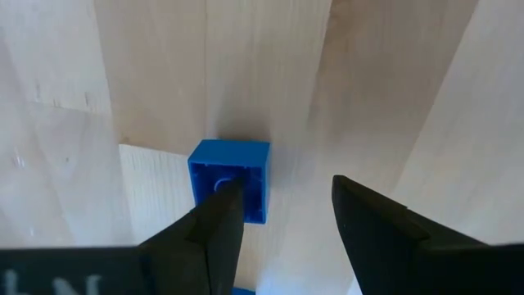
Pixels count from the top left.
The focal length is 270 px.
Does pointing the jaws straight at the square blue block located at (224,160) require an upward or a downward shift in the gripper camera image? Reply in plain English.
That's a move up.
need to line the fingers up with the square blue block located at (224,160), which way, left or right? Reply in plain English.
Looks like left.
